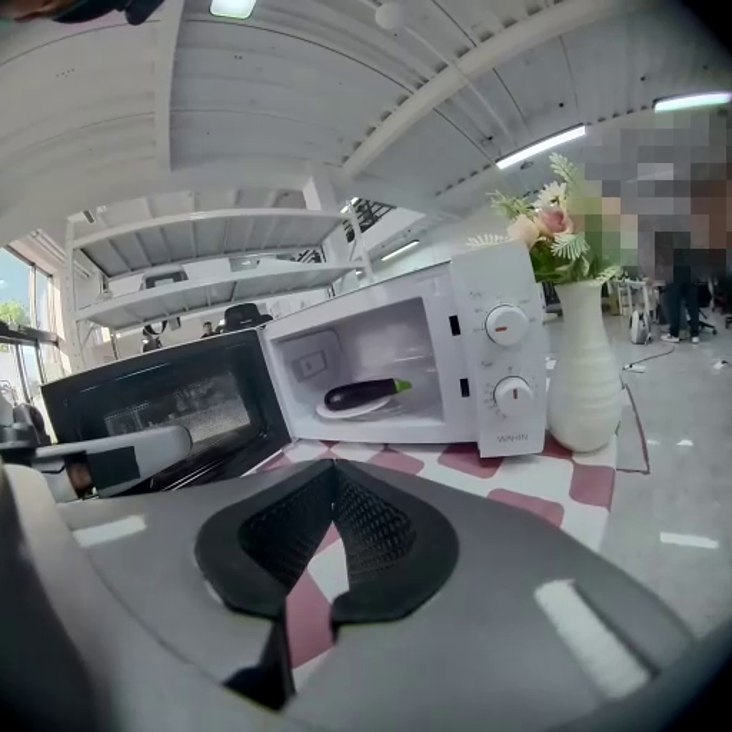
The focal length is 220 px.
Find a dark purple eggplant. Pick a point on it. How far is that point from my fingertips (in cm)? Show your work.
Where the fingertips would meet: pixel (322, 458), depth ≈ 10.7 cm
Dark purple eggplant: pixel (365, 392), depth ≈ 37.7 cm
Ahead = object depth - fingertip depth = 37.7 - 10.7 = 27.0 cm
Right of the fingertips ≈ 5.8 cm
Down from the fingertips ≈ 1.0 cm
Distance = √(ahead² + right² + down²) = √(27.0² + 5.8² + 1.0²) = 27.6 cm
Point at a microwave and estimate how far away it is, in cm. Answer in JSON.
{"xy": [495, 358], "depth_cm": 19.7}
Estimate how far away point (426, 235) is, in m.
4.284
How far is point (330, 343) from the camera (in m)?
0.589
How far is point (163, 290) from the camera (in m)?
0.966
